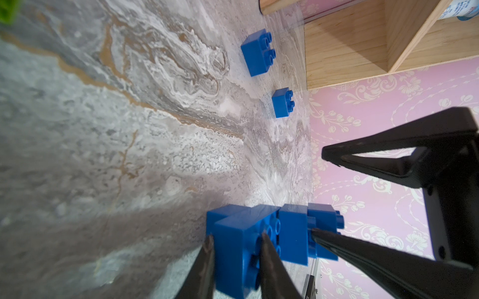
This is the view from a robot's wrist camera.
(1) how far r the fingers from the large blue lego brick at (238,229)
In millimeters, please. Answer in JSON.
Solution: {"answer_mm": 15}
